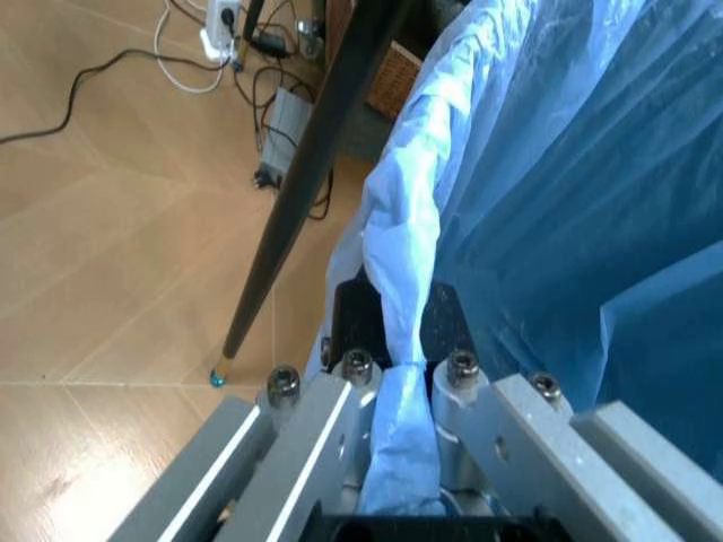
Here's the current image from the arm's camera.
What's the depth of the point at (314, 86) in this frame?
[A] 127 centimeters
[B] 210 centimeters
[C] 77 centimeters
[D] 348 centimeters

A

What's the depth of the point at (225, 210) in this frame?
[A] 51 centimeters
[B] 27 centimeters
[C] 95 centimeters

C

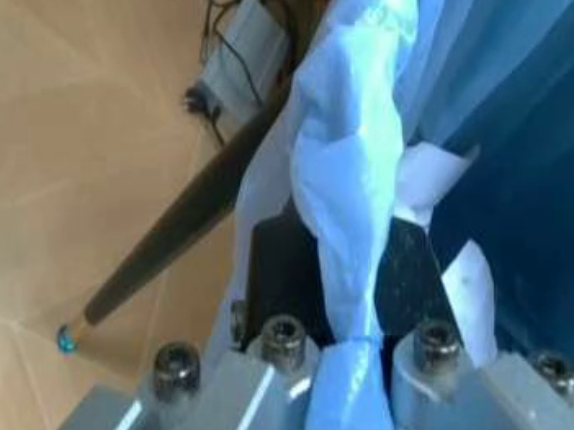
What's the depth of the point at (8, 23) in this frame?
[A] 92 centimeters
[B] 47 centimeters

A

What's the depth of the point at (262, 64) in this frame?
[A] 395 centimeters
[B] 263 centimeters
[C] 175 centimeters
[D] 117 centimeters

D

